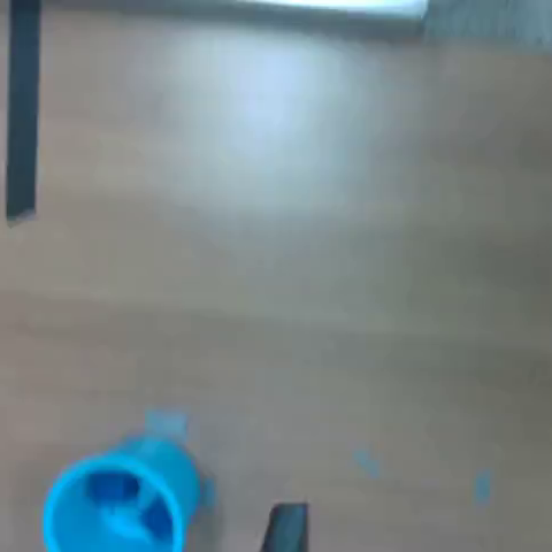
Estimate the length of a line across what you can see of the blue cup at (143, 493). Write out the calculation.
True size ~ 10.7 cm
Opposite edges: (50, 493), (200, 493)
Size in the image = 200 - 50 = 150 px
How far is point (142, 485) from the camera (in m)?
0.560
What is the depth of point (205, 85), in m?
0.518
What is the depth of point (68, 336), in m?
0.551
